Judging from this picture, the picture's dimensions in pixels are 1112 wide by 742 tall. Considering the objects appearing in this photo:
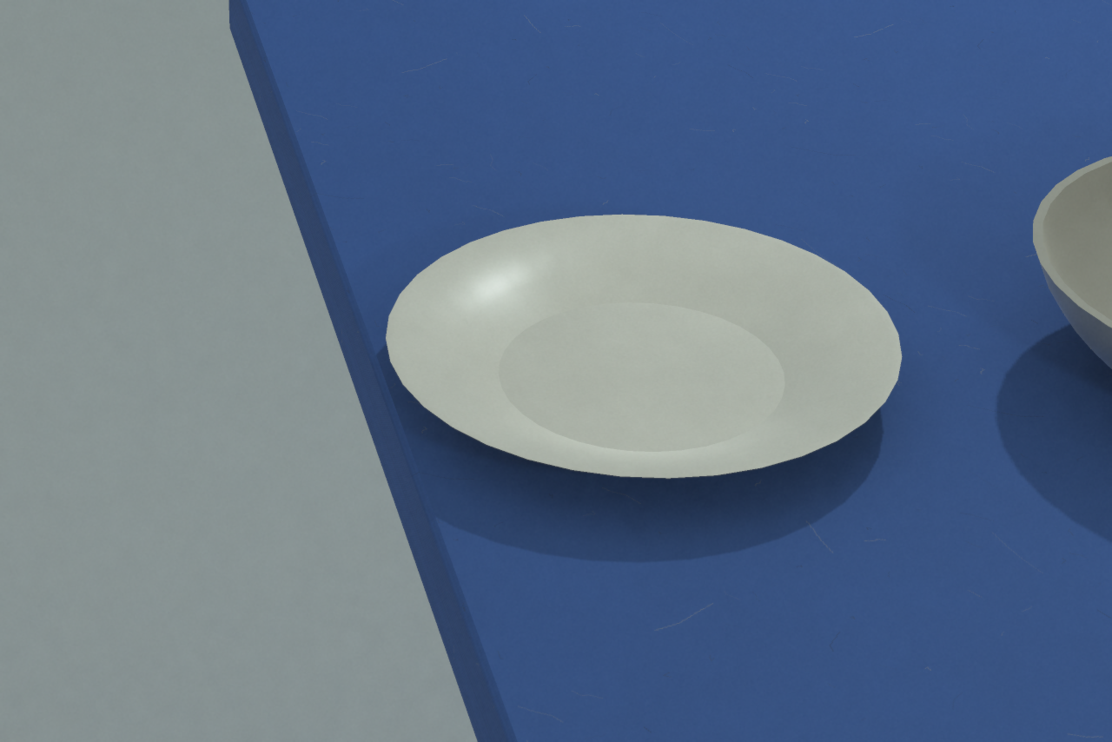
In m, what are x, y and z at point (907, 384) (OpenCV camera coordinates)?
(0.107, 0.004, 0.875)

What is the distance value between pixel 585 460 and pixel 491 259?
0.386ft

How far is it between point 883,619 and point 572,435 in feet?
0.382

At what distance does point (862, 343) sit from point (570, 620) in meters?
0.153

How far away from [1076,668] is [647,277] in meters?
0.217

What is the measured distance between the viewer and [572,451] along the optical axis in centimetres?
81.5

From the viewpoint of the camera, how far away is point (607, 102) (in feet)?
3.400

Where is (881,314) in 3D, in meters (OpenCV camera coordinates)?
(0.099, -0.017, 0.876)

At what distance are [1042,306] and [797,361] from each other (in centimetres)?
9.6

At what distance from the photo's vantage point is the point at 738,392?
33.90 inches

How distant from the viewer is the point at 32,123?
240.5 cm

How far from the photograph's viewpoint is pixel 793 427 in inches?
32.71

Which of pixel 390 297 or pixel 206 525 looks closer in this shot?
pixel 390 297

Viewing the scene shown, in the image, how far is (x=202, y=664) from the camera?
70.01 inches

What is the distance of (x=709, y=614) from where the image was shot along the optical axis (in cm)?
77.1

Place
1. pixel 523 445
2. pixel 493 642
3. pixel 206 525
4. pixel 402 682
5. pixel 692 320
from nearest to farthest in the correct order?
pixel 493 642 < pixel 523 445 < pixel 692 320 < pixel 402 682 < pixel 206 525

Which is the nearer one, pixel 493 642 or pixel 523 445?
pixel 493 642

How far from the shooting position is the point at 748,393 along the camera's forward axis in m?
0.861

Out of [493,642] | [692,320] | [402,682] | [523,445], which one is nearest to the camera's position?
[493,642]

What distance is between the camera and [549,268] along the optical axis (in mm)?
907

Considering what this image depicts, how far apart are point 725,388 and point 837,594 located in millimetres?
102

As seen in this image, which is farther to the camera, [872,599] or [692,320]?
[692,320]

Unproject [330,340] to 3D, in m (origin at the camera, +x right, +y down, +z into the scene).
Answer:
(-0.166, -0.023, 2.117)
